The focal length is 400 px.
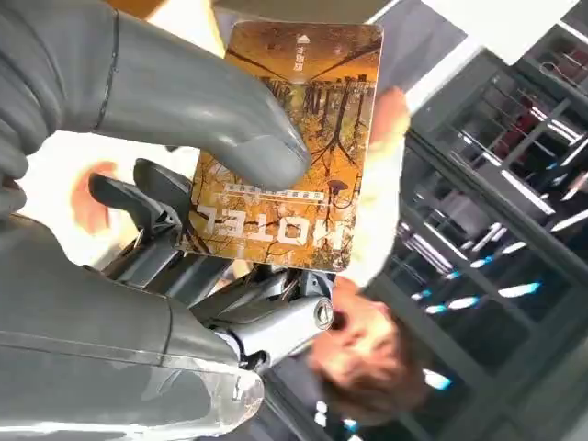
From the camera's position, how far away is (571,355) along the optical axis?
2.681 m

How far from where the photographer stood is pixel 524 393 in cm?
264.5

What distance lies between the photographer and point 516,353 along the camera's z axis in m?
2.752

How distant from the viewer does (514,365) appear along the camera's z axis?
2.726m

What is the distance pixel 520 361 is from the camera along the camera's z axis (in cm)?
272.6

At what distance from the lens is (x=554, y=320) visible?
2.787 meters

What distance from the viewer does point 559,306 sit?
281.3cm
